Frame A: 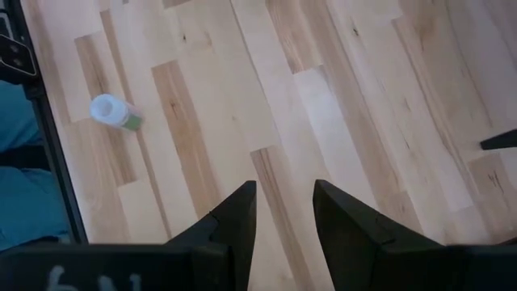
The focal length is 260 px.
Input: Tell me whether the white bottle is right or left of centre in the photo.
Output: left
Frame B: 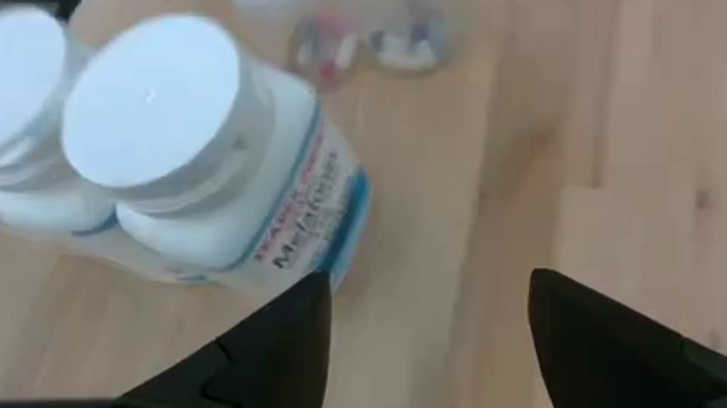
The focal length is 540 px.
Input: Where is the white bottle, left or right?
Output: left
